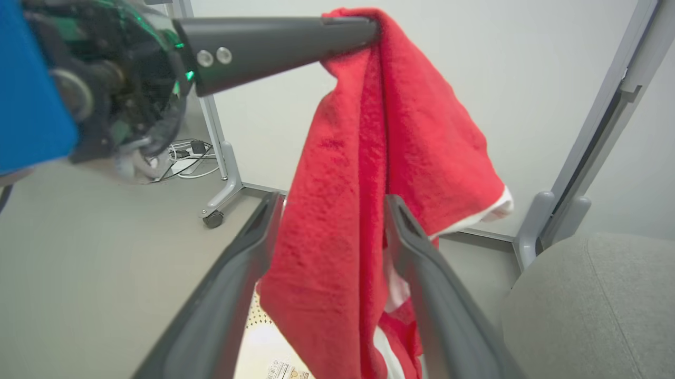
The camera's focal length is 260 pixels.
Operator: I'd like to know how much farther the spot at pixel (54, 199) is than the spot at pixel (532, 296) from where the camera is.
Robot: It's 63.7 cm farther away.
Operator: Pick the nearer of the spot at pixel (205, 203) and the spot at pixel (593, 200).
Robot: The closer one is the spot at pixel (593, 200).
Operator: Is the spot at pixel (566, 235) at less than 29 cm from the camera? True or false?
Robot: false
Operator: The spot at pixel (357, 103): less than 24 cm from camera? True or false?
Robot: true
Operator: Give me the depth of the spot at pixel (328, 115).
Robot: Roughly 10.5 cm from the viewpoint.
